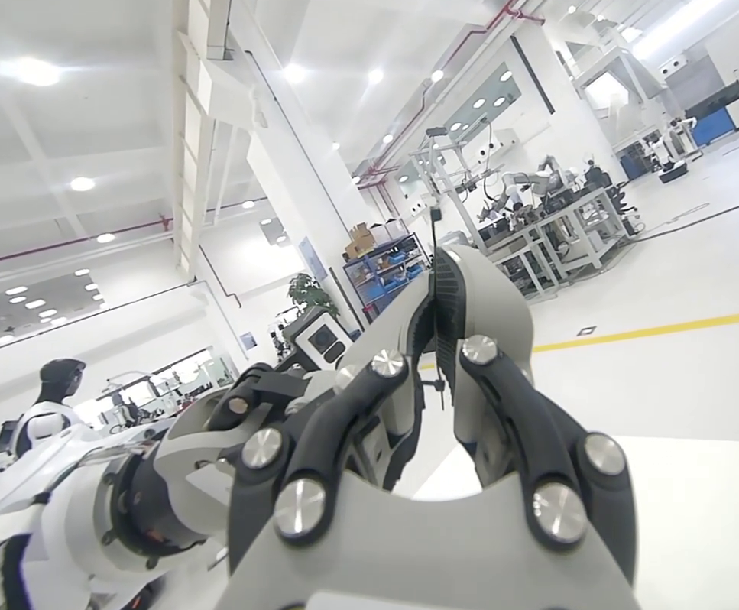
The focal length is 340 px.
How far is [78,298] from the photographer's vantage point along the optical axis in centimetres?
627.5

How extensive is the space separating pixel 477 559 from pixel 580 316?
3080 mm

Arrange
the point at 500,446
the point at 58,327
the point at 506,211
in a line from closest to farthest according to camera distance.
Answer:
1. the point at 500,446
2. the point at 506,211
3. the point at 58,327

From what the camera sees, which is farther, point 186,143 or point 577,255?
point 186,143

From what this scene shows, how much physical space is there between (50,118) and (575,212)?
5687 millimetres

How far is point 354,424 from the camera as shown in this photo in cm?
8.1

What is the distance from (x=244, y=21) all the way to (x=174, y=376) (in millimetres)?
5028

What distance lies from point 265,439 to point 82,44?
484.7 centimetres

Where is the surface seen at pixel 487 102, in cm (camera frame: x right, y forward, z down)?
(215.6, 553.3, -371.1)

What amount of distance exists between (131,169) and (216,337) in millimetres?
2842

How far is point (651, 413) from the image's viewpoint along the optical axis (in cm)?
130.4

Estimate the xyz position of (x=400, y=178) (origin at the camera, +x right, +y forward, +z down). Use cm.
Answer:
(61.3, 605.0, -234.6)

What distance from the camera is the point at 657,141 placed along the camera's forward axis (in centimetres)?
464.8

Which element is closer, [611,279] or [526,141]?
[611,279]

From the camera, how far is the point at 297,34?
369.4 cm

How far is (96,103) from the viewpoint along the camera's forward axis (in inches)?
160.54

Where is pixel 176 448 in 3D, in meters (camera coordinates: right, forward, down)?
(-0.084, 0.184, 0.063)

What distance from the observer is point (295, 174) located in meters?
3.848

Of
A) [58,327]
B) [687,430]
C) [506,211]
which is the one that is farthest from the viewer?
[58,327]

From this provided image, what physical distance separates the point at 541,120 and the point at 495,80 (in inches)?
44.09

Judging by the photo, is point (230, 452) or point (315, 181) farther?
point (315, 181)

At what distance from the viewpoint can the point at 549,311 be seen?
3.113 meters

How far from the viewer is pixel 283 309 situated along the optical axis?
6.370 m
